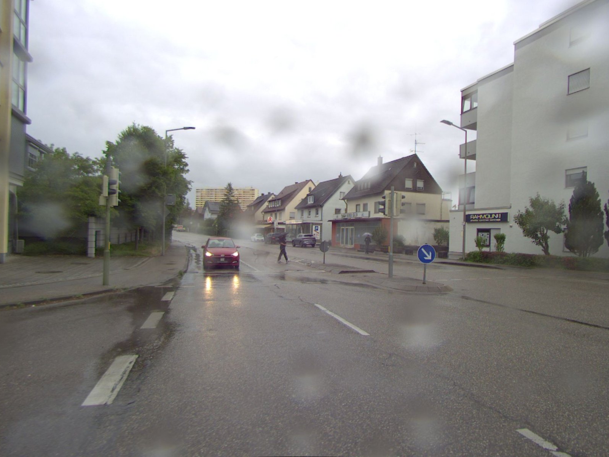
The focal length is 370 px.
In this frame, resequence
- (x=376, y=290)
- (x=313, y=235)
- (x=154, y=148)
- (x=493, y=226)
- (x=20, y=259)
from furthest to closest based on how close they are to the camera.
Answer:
(x=313, y=235), (x=493, y=226), (x=154, y=148), (x=20, y=259), (x=376, y=290)

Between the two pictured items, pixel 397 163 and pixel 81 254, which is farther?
pixel 397 163

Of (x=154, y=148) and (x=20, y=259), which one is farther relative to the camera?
(x=154, y=148)

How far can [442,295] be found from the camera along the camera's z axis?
9.63 m

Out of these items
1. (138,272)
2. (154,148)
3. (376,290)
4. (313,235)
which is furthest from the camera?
(313,235)

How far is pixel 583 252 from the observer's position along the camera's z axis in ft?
60.4

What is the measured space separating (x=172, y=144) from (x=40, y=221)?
44.7 feet

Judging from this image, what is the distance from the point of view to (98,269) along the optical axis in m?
13.3

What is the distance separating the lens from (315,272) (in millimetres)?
15275

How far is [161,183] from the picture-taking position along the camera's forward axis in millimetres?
23927

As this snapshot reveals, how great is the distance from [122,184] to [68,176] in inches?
188

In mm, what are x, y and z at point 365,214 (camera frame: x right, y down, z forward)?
(6530, -1469, 40409)

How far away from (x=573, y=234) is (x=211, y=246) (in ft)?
58.5

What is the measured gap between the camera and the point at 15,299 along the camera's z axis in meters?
7.69

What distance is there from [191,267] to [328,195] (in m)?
43.2

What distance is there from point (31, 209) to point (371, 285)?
20.1 metres

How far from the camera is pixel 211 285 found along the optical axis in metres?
17.9

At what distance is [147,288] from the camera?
2339 centimetres

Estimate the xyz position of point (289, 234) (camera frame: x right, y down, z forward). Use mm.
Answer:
(-2475, 938, 63646)

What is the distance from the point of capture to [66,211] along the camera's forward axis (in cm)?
1842

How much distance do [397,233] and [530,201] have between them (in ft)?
55.2

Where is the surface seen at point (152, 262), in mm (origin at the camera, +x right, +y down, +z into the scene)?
(-6851, 1475, 16873)

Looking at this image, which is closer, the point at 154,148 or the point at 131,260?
the point at 131,260
